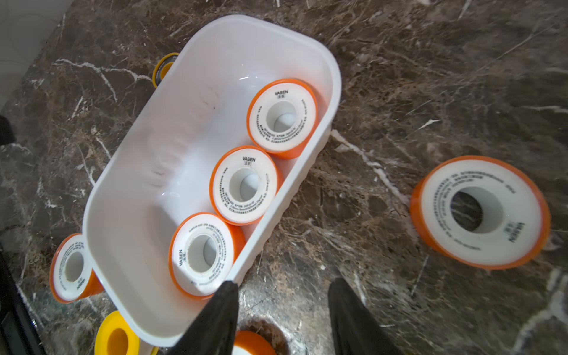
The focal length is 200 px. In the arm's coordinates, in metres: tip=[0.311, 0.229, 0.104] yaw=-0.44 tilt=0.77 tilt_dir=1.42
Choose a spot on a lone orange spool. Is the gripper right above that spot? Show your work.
Lone orange spool: pixel (479, 212)
Where the gripper would land: (310, 263)
Gap right in the picture ≈ 0.134 m
Gap up in the picture ≈ 0.041 m
Picture right, in the arm's axes = (cos(yaw), sin(yaw)) = (cos(-0.44), sin(-0.44)) = (0.905, -0.426)
Picture up, in the arm's axes = (-sin(yaw), cos(yaw)) = (0.426, 0.905)
Move = gap right * picture right + gap up * picture up = 0.134 * (0.905, -0.426) + 0.041 * (0.426, 0.905) = (0.139, -0.020) m
Goal = tip + move = (0.311, 0.229) + (0.139, -0.020) = (0.450, 0.209) m
Length of the move = sqrt(0.139^2 + (-0.020)^2) = 0.140 m
Lined up (within 0.02 m)? 0.140 >= 0.02, so no
